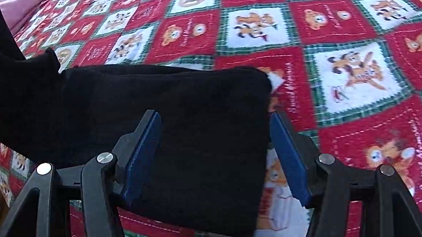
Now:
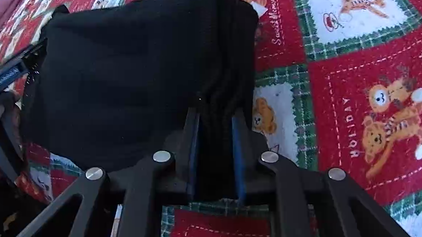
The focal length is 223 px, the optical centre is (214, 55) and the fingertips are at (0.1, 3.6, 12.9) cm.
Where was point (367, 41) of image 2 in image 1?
[367, 110]
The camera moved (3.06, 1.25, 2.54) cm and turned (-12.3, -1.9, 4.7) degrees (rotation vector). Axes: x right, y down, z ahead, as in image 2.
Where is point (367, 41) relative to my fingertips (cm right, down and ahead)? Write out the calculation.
Match in image 1: (367, 110)
Lens distortion: too large to triangulate
Estimated depth: about 12.2 cm
Right of the camera: about 10.2 cm
Down from the camera: about -0.9 cm
From the fingertips = (right, down, depth) - fingertips = (10.2, -0.9, 12.2) - (0.1, 3.6, 12.9) = (10.1, -4.5, -0.7) cm
Would the fingertips close on that exact spot? no
